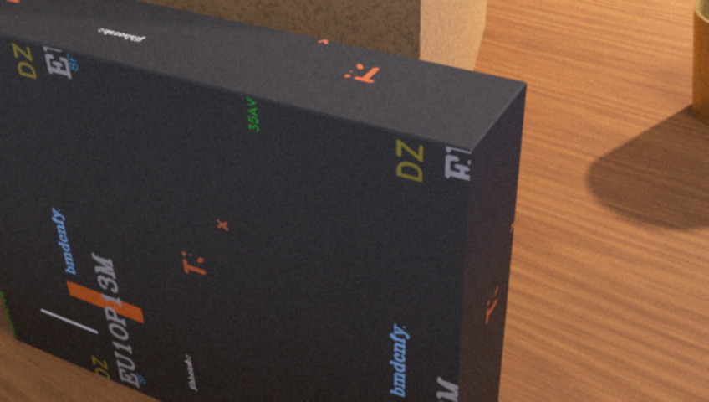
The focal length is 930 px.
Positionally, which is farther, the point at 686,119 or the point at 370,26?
the point at 686,119

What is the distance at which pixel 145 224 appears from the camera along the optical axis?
396mm

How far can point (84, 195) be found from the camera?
1.333ft

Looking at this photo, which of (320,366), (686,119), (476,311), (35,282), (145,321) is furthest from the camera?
(686,119)

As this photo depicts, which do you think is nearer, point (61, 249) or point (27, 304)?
point (61, 249)

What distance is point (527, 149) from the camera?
2.148 feet

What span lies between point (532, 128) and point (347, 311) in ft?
1.168

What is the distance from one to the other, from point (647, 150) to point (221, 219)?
38.3cm

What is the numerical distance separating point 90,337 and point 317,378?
0.451 ft

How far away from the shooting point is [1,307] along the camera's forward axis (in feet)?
1.734

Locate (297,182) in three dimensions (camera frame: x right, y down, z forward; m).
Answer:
(-0.021, -0.007, 0.339)

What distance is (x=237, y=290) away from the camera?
389 millimetres

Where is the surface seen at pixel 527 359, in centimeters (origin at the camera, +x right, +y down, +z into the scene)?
(9.1, 8.3, 48.4)

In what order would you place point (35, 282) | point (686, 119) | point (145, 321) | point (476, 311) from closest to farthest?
point (476, 311) → point (145, 321) → point (35, 282) → point (686, 119)

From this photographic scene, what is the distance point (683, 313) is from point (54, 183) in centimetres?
33.6

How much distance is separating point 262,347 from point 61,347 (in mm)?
142

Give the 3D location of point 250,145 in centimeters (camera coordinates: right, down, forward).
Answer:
(-3.8, -2.0, 34.1)

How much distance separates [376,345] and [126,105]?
0.444ft

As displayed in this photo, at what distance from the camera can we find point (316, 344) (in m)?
0.382

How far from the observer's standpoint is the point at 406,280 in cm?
33.8

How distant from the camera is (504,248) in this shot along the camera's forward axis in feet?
1.194

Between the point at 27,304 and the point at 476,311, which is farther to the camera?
the point at 27,304

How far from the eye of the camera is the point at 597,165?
25.02 inches
